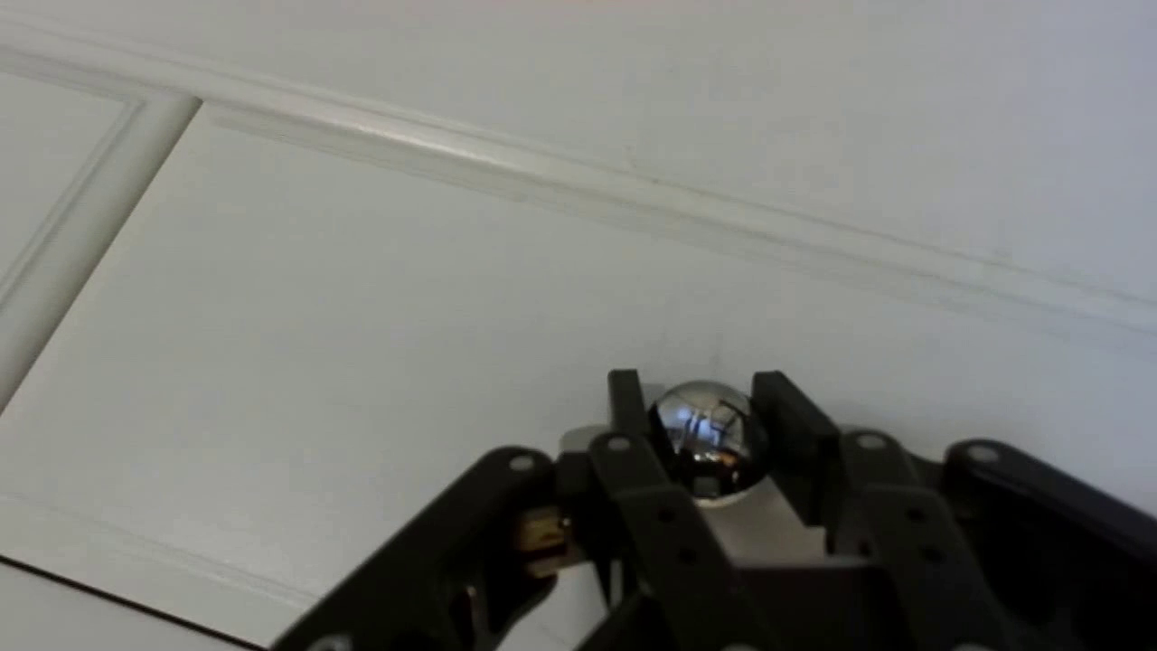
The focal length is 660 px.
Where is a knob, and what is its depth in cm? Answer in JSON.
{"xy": [710, 434], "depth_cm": 16.0}
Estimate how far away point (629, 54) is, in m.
0.236
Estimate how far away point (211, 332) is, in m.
0.201
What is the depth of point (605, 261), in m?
0.208
